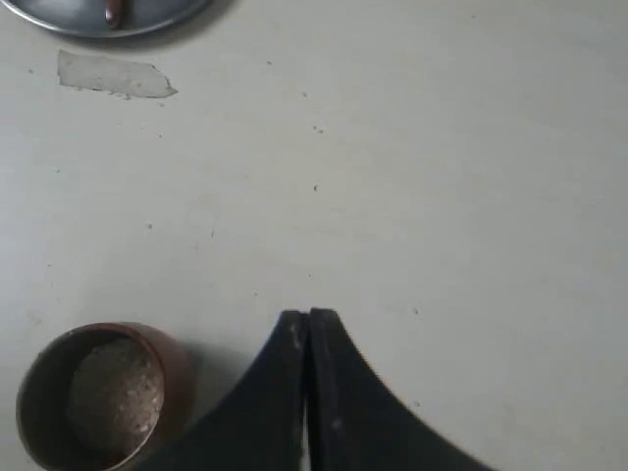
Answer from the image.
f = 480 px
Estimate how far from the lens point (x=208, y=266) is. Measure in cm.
32.1 cm

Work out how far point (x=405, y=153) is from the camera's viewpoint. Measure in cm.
36.0 cm

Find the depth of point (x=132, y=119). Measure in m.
0.353 m

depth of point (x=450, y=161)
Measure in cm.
36.1 cm

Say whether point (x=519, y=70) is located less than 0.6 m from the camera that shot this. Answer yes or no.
yes

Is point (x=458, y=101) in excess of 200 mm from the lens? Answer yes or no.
yes

